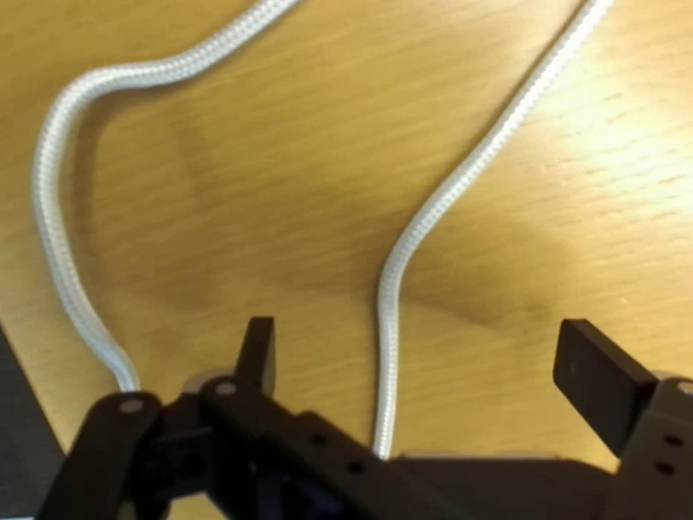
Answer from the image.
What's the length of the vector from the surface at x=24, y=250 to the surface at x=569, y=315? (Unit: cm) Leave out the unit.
18.8
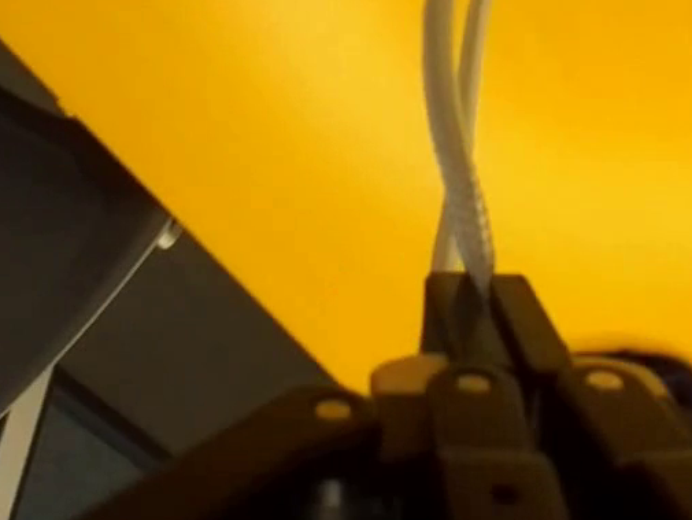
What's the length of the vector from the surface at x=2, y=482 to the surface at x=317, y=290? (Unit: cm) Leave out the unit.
172.5
